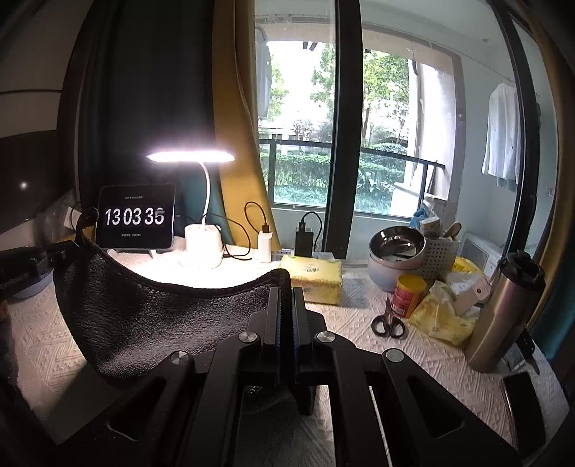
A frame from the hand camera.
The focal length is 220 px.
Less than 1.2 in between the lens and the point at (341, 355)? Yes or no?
No.
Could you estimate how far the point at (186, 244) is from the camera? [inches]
About 20 in from the camera.
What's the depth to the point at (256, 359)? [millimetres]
It's roughly 72 mm from the lens.
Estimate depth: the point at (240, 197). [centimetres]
Maybe 50 cm.
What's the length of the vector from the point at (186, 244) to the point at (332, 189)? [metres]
Somewhere around 0.42 m.
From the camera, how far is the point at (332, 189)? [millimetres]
Approximately 609 mm.
